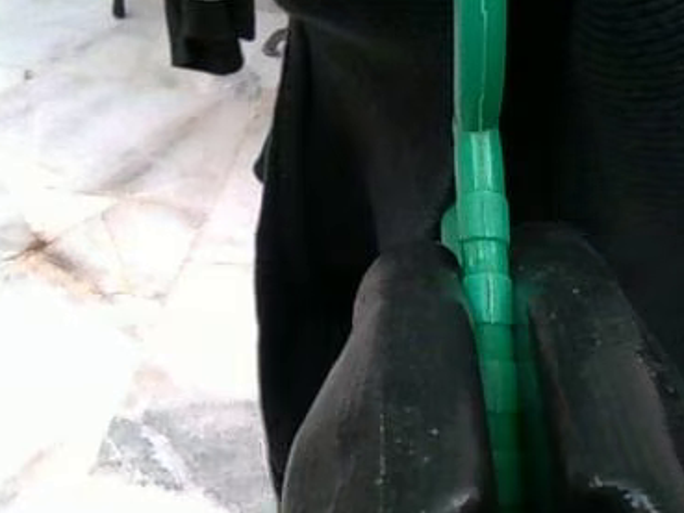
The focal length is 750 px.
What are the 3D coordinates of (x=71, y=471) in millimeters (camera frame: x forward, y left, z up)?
(862, 301, -242)

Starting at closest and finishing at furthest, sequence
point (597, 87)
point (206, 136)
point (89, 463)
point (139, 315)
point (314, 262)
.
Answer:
point (597, 87), point (314, 262), point (89, 463), point (139, 315), point (206, 136)

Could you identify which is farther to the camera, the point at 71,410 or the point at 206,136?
the point at 206,136

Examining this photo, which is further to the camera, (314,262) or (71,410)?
(71,410)

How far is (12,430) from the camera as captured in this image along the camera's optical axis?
90.2 centimetres

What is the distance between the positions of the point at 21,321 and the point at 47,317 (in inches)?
1.22

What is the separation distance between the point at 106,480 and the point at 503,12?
86.8cm

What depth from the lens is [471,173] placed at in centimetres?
8.4

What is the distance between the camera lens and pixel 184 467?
2.824 feet

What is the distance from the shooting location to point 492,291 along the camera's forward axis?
0.251 feet

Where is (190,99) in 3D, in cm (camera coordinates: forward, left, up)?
(134.8, 25.7, 26.8)

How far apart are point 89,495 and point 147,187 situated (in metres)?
0.505

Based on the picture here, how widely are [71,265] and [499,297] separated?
1.073 metres

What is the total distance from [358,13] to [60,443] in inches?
35.01

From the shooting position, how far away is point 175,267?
1074 millimetres

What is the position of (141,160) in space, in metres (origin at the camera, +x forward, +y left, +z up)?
(1.233, 0.310, 0.149)

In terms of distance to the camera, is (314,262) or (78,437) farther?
(78,437)

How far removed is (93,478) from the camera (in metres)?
0.855

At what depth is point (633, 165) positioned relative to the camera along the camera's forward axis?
97 millimetres

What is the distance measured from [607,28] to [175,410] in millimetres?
887

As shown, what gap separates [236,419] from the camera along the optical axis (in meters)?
0.903

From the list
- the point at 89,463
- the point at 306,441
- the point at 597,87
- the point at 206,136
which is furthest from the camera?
the point at 206,136

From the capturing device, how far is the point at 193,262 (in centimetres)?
108.2
